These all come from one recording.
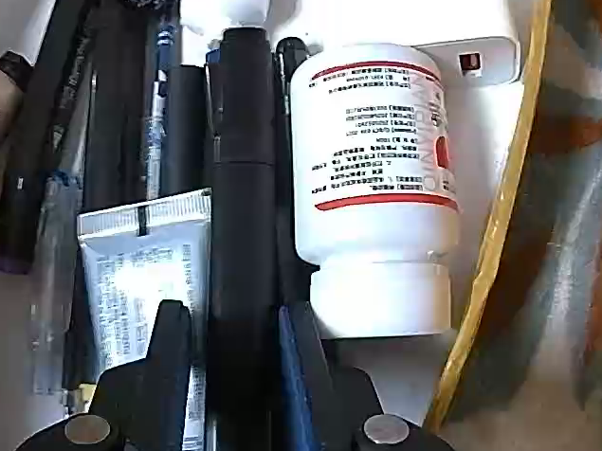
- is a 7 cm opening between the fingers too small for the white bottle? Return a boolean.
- False
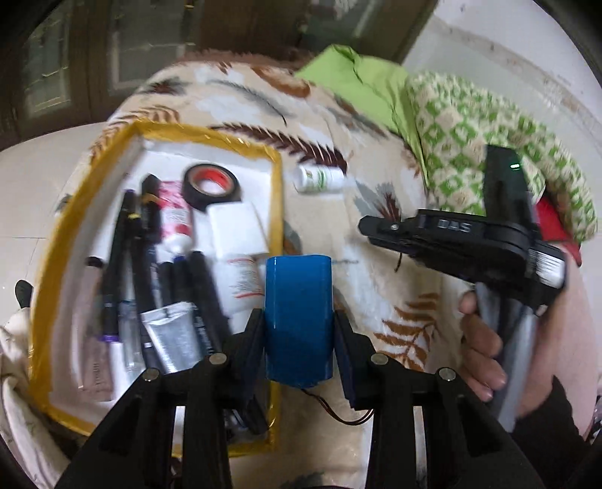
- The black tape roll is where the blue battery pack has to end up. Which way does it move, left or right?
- Left.
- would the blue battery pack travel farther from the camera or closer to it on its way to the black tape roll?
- Farther.
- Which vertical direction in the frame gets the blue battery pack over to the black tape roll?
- Up.
